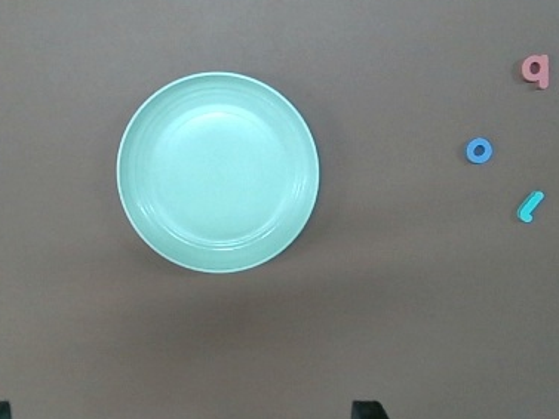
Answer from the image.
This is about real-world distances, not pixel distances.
The straight-line distance between point (129, 119) and point (77, 45) is 8.9 centimeters.
Point (402, 242) lies at roughly 60.6 centimeters from the camera.
The depth of point (129, 119) is 56.5 centimeters.
Measured point to point, point (289, 113) and point (426, 357) are 29.9 centimeters apart.
The distance from the camera to point (77, 45) comes out to 54.8 centimeters.
From where the picture was taken, point (426, 357) is about 63.0 centimeters away.
